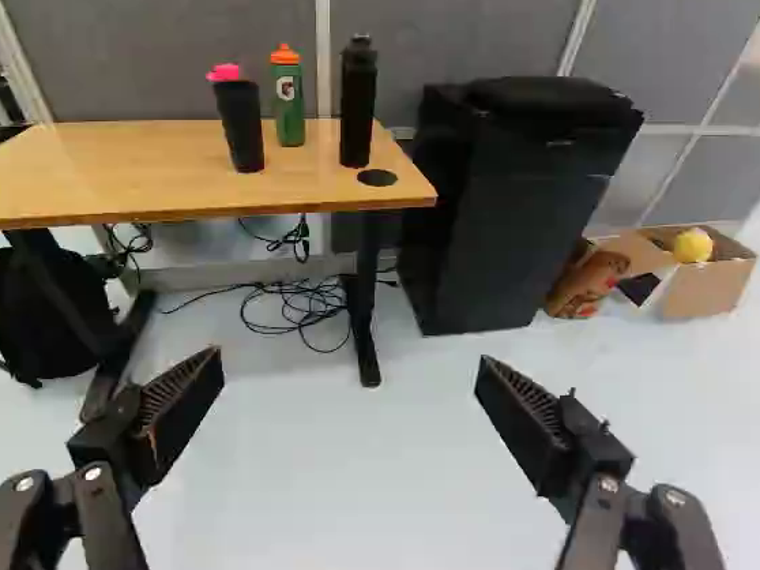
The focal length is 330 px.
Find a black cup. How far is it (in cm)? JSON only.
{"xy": [237, 98], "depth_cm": 63.3}
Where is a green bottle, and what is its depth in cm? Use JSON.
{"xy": [286, 60], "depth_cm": 75.1}
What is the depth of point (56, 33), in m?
0.864
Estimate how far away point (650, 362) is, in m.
1.177
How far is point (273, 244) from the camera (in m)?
1.426
